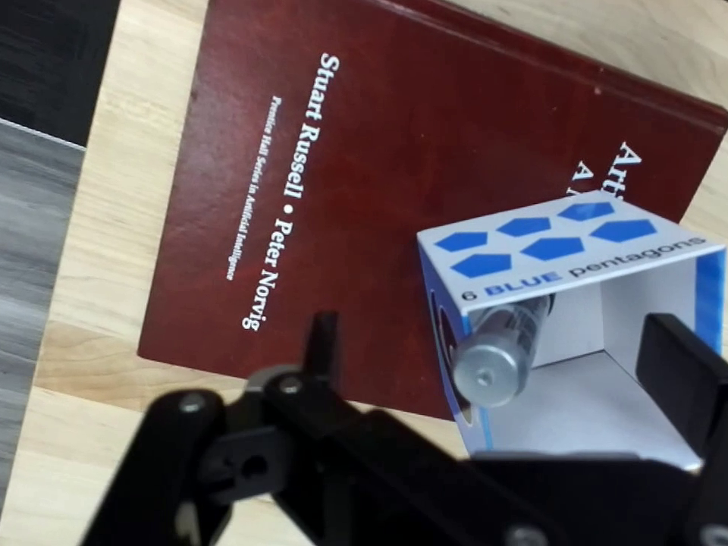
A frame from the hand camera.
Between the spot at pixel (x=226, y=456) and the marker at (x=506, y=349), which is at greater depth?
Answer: the marker at (x=506, y=349)
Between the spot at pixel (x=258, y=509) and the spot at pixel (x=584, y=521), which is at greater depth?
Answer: the spot at pixel (x=258, y=509)
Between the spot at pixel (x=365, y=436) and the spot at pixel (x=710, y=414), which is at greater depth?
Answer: the spot at pixel (x=710, y=414)
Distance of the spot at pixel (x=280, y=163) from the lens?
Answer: 250 mm
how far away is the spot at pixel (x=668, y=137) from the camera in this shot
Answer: 257 mm
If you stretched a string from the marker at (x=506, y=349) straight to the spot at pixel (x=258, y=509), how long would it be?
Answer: 265 mm
